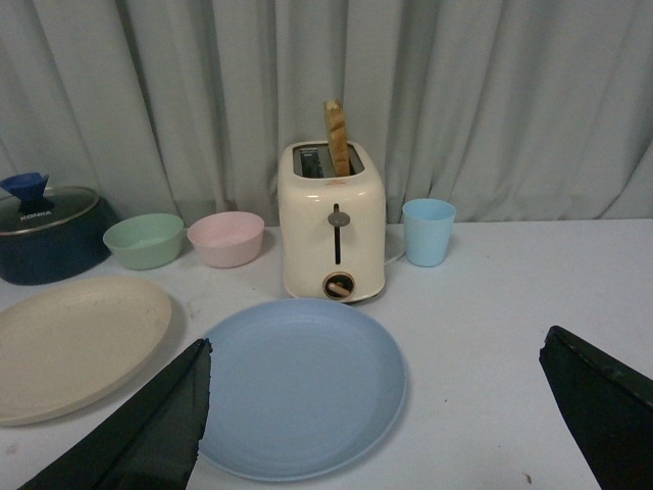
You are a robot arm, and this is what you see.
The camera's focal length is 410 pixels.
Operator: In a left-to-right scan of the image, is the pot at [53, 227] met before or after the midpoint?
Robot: before
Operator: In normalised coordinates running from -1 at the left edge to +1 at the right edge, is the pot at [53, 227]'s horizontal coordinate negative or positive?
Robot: negative
